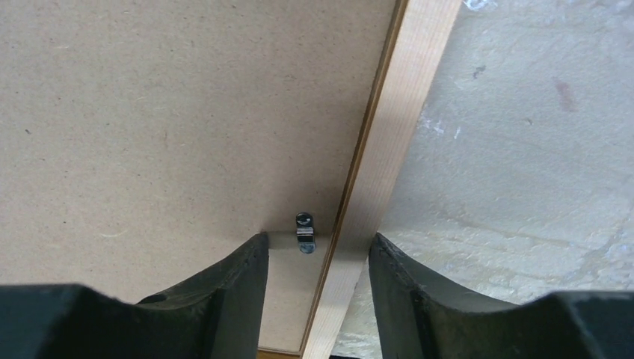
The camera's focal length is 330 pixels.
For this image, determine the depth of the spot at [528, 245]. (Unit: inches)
6.4 in, roughly.
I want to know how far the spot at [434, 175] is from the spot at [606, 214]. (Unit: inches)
About 3.5 in.
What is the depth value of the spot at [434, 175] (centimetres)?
About 14.2 cm from the camera.
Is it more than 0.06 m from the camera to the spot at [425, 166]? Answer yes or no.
Yes.
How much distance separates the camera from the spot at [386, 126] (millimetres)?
It's about 115 mm away.
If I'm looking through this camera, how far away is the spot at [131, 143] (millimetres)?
133 mm, roughly.
